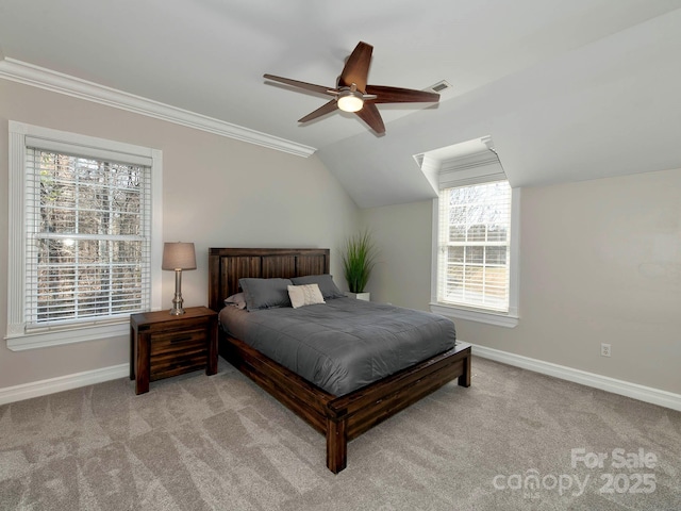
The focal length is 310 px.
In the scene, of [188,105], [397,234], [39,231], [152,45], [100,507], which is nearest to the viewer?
[100,507]

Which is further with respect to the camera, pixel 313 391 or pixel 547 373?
pixel 547 373

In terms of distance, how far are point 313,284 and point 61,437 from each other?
2.54 metres

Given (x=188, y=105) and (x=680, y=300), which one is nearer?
(x=680, y=300)

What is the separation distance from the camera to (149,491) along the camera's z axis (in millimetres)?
1710

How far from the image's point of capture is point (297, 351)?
2.36 meters

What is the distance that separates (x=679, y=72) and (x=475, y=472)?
3.02 meters

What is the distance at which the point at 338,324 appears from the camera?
9.07 ft

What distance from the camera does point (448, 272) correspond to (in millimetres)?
4414

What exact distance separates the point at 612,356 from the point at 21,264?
5476mm

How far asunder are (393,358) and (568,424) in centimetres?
146

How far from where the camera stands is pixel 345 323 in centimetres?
280

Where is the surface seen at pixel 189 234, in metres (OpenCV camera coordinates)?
(-1.76, -0.24, 3.64)

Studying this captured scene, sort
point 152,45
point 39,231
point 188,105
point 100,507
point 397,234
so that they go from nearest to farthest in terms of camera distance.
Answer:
point 100,507 → point 152,45 → point 39,231 → point 188,105 → point 397,234

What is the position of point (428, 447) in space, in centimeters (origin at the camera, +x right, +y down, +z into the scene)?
(60, 131, 212)

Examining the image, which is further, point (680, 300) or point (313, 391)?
point (680, 300)

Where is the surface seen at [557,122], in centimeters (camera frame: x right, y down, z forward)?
(198, -121, 285)

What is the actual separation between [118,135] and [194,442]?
297 centimetres

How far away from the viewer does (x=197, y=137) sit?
12.0 feet

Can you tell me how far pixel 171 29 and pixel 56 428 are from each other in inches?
117

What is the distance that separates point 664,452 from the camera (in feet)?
6.78

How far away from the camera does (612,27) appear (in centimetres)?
204

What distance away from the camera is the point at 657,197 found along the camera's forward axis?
278 centimetres
